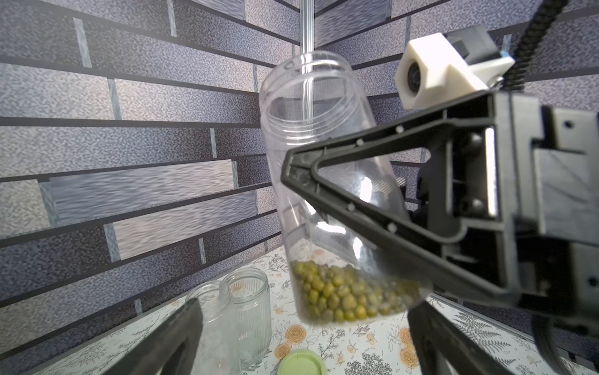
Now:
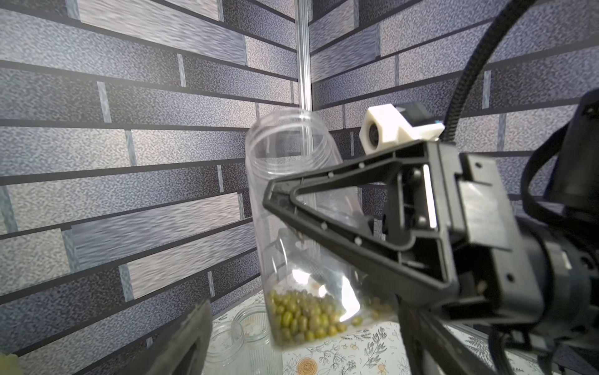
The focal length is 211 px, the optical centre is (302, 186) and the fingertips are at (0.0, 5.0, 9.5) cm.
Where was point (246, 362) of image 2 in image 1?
[233, 324]
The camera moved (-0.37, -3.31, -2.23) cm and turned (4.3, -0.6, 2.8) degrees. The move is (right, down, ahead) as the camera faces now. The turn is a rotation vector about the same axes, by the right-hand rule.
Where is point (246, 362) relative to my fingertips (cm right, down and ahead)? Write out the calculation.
In image 1: (233, 324)
Lens distortion: small, but non-square pixels can throw off triangulation
Depth ≈ 27.1 cm
Right of the camera ≈ -7.3 cm
Down from the camera ≈ 21.3 cm
Offset = (right, down, depth) - fingertips = (-7.3, 21.3, 27.1) - (0.0, 5.0, 9.5) = (-7.3, 16.3, 17.6) cm
Would closing now pinch that exact spot? no
